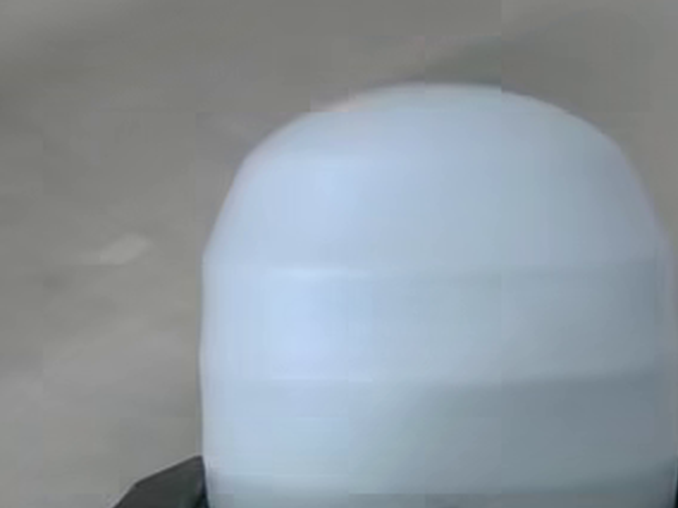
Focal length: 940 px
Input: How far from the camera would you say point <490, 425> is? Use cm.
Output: The distance from the camera to point <490, 425> is 7.3 centimeters.
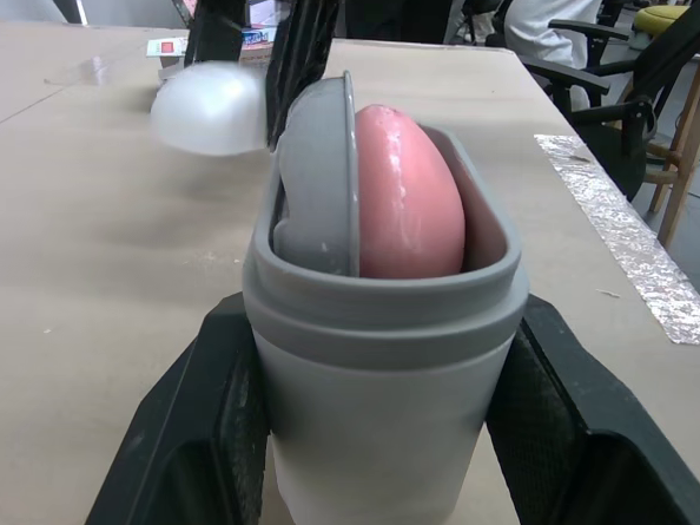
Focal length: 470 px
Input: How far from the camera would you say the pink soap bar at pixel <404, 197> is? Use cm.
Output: The distance from the camera to the pink soap bar at pixel <404, 197> is 6.9 centimeters.
